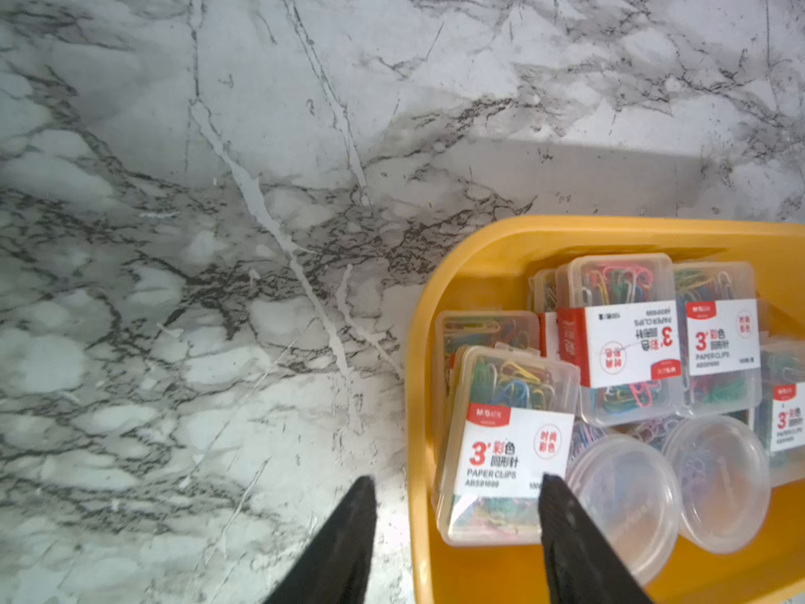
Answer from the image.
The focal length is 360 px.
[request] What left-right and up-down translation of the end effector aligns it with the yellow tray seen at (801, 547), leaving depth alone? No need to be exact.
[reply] Lining up the fingers on the yellow tray seen at (801, 547) means moving them 0.18 metres right and 0.10 metres down.
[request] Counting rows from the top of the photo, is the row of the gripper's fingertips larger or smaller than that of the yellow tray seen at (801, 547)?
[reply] The row number is smaller for the gripper's fingertips.
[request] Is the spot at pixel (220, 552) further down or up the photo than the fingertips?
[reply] The spot at pixel (220, 552) is further down in the photo.
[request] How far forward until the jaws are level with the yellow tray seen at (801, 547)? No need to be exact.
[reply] Looking down the gripper's axis, the fingertips are behind the yellow tray seen at (801, 547) by 0.04 metres.
